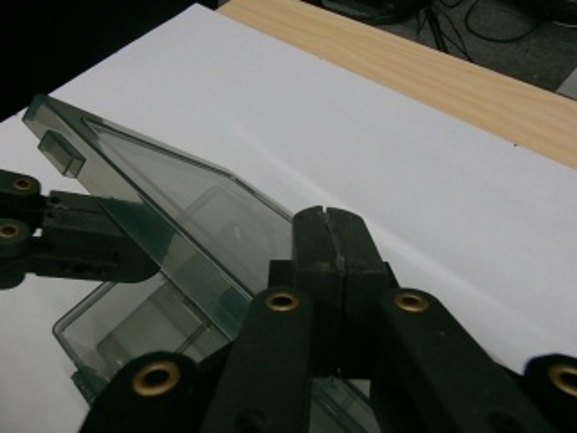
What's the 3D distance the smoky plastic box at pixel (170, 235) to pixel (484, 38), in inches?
Approximately 63.2 inches.

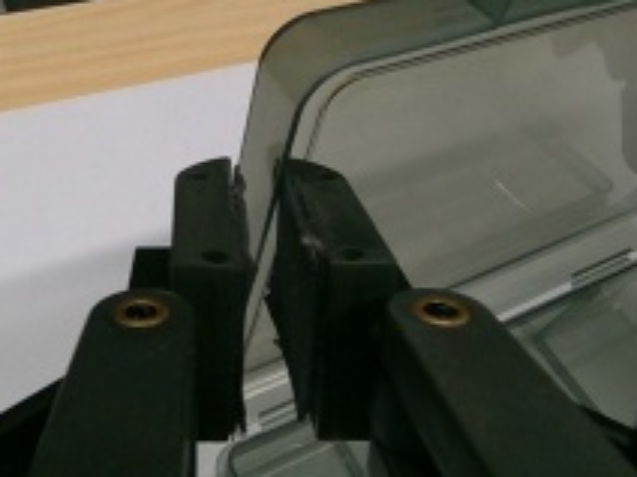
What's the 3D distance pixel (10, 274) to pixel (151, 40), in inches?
Approximately 7.3 inches.

